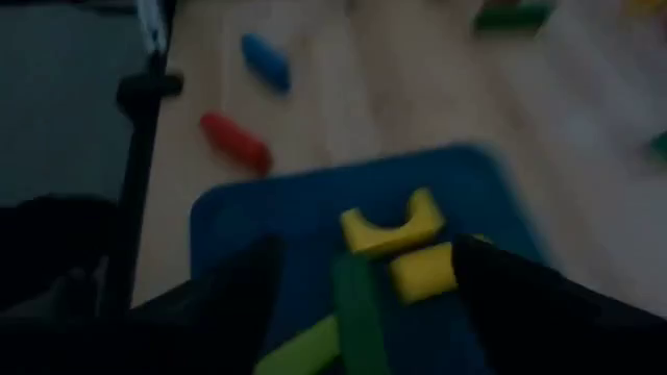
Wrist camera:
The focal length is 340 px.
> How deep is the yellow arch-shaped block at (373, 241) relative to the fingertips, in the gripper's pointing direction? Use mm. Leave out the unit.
84
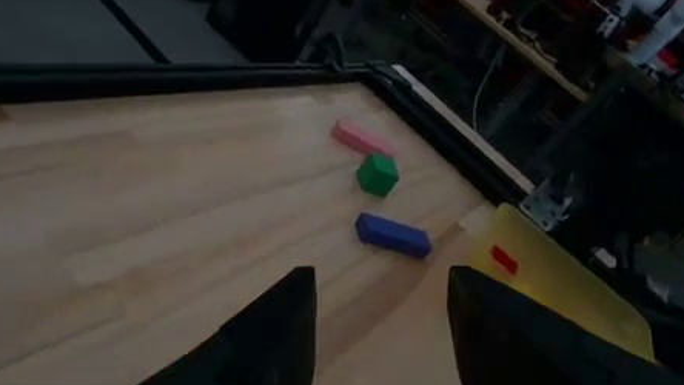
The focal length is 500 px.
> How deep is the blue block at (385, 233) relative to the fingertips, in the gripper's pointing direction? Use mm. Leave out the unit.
322
